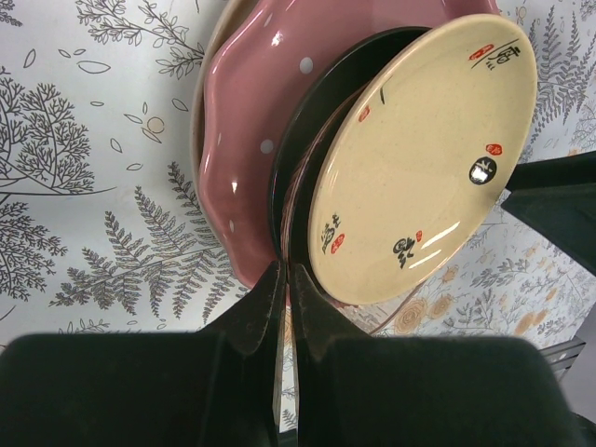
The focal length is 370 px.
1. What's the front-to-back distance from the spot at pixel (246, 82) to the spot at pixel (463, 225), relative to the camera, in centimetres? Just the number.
8
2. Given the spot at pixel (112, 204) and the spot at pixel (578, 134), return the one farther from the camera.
spot at pixel (578, 134)
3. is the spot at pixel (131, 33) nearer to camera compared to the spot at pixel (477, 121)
yep
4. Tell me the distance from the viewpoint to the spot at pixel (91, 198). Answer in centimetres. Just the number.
16
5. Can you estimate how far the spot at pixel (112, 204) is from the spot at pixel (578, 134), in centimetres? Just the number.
41
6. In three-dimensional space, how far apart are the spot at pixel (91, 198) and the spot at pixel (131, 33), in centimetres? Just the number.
7
